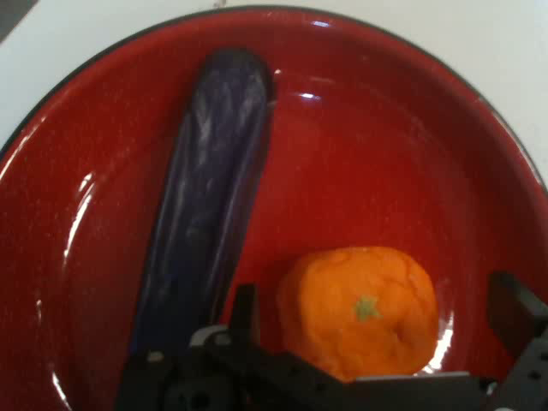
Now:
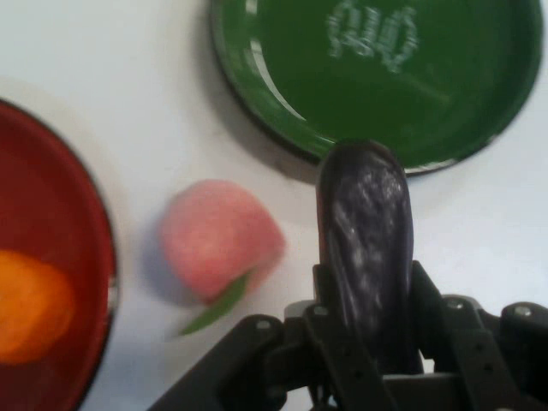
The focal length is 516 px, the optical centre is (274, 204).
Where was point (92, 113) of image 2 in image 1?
[524, 125]
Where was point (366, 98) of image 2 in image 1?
out of view
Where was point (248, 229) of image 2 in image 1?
out of view
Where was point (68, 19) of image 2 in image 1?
out of view
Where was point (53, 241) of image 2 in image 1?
[444, 275]
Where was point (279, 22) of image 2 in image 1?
out of view
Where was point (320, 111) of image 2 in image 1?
out of view
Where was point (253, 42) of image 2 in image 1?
out of view
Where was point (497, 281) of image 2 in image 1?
out of view
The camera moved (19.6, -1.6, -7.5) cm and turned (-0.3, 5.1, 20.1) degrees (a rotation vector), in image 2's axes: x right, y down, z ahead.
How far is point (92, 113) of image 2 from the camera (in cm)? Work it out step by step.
Match in image 1: (524, 125)
Lens distortion: small
With the camera's turn undone = (524, 125) rotated by (0.3, -5.1, -20.1) degrees = (430, 54)
Parallax in x = 430 − 92 = 338 px
Pixels from centre = 430 − 274 = 156 px
Depth = (focal length × move right − pixels from centre × move ahead) ÷ parallax = (516 × 19.6 − 156 × (-7.5)) ÷ 338 = (10113.6 − (-1170)) ÷ 338 = 11283.6 ÷ 338 = 33.4 cm
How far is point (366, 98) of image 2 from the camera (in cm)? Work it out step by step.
Match in image 1: out of view, so can't triangulate
Depth ≈ 34.3 cm
